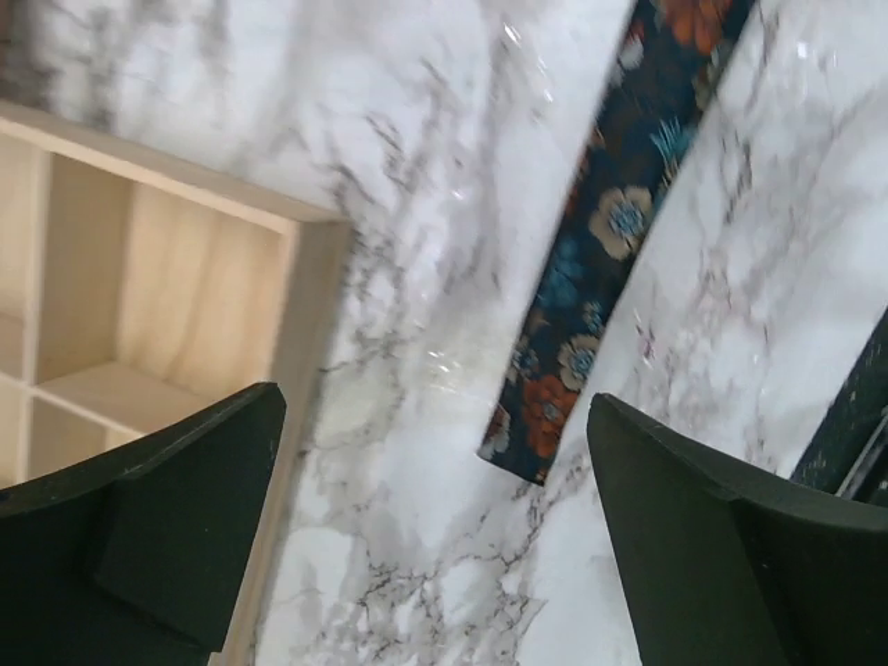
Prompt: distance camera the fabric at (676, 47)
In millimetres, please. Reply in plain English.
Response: The camera is separated from the fabric at (676, 47) by 188 mm.

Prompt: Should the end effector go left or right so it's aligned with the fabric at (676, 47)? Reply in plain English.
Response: Relative to the gripper, the fabric at (676, 47) is on the right.

